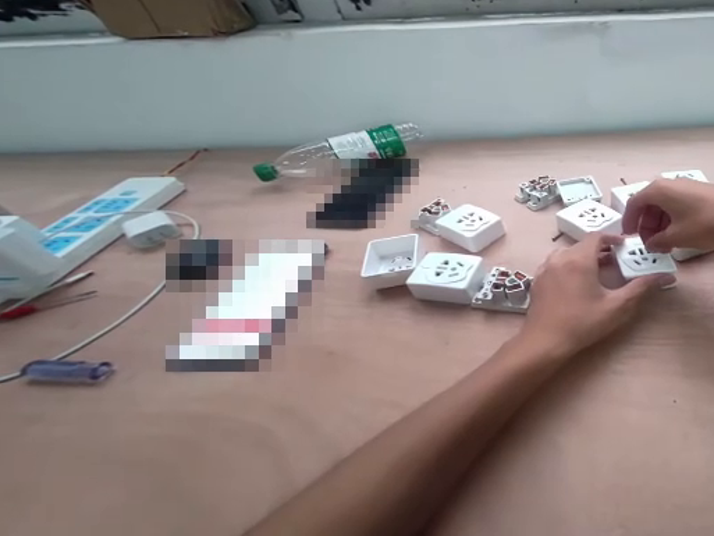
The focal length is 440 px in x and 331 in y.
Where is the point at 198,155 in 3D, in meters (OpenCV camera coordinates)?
(-0.247, -0.252, 0.864)

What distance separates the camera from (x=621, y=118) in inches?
21.71

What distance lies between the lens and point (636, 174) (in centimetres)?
45.7

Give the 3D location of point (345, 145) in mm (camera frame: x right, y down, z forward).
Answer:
(-25, -221, 646)

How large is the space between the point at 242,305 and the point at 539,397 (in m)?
0.302

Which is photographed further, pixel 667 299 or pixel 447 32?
pixel 447 32

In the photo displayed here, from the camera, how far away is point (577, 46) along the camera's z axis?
48.1cm

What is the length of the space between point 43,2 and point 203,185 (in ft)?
1.429

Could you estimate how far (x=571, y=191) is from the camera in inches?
17.50

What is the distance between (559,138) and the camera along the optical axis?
0.610 metres

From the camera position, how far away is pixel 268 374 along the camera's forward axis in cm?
45.2

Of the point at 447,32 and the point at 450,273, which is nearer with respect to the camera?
the point at 450,273

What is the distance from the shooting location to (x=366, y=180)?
64.8 cm

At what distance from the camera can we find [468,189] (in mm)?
556

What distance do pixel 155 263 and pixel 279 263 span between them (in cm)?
16.8

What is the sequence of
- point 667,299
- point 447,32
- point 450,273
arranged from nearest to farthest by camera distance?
1. point 667,299
2. point 450,273
3. point 447,32

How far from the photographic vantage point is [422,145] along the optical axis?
0.710 m

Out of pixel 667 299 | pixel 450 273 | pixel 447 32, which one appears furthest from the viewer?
pixel 447 32

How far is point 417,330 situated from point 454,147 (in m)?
0.410

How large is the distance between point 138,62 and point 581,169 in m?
0.700

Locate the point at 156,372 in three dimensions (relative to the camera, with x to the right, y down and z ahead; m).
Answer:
(-0.143, 0.102, 0.503)

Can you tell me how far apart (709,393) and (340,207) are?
488 millimetres
